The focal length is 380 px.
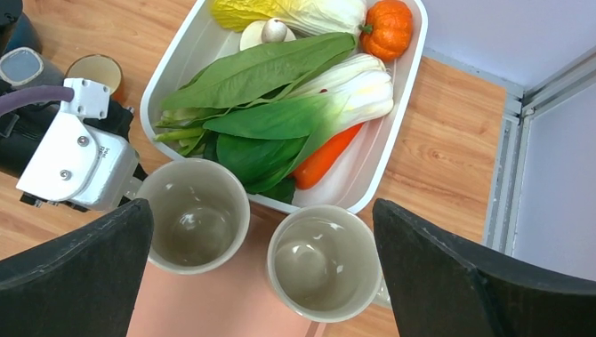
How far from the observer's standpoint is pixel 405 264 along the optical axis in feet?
0.385

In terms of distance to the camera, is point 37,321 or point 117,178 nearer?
point 37,321

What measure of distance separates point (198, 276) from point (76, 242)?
1.127ft

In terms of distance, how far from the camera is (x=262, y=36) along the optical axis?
0.468m

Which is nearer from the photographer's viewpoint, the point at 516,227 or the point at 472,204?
the point at 472,204

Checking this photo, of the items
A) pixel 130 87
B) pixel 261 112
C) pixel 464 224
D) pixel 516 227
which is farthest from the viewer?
pixel 516 227

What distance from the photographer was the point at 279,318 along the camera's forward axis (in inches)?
16.47

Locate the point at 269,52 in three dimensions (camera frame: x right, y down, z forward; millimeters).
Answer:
(-35, -138, 450)

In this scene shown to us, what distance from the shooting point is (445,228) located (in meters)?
0.508

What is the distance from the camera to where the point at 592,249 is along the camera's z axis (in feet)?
1.464

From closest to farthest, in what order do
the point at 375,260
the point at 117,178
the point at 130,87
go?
the point at 117,178
the point at 375,260
the point at 130,87

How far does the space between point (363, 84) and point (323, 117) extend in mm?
73

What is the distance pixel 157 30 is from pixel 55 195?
1.309 feet

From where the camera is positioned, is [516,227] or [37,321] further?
[516,227]

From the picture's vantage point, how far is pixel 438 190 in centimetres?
52.3

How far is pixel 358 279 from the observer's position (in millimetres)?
343

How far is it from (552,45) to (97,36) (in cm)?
62.5

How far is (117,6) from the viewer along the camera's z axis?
1.700 ft

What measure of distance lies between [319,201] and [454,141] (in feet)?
0.724

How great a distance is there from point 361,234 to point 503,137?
38.0 cm

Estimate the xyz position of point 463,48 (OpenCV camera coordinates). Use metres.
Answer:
(0.251, -0.184, 0.600)

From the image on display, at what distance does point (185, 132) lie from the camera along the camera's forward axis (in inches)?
16.09

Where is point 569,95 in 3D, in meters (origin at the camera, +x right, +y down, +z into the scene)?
(0.385, -0.104, 0.570)
